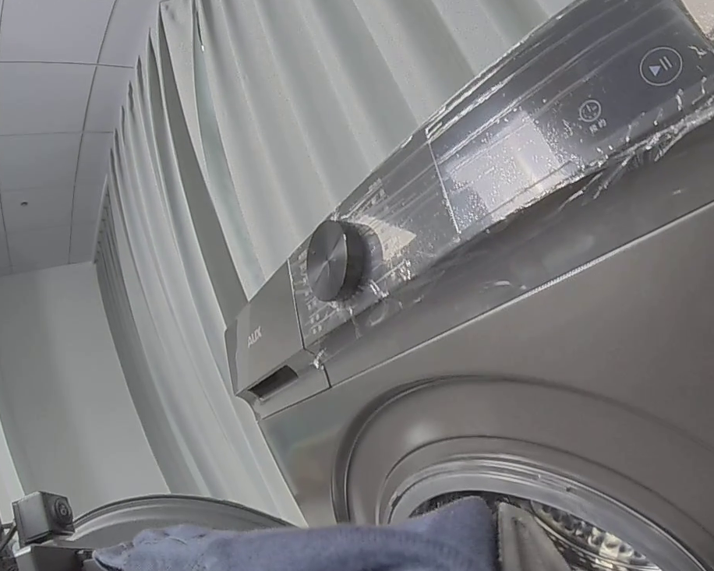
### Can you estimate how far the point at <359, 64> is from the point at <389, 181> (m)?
Around 0.928 m

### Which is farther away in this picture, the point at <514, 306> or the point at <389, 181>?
The point at <389, 181>

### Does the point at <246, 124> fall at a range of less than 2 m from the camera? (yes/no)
Yes

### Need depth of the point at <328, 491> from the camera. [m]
Around 0.419 m

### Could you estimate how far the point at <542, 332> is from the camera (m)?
Around 0.197 m

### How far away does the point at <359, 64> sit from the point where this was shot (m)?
Around 1.032 m

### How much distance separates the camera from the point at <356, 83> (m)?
Around 1.027 m

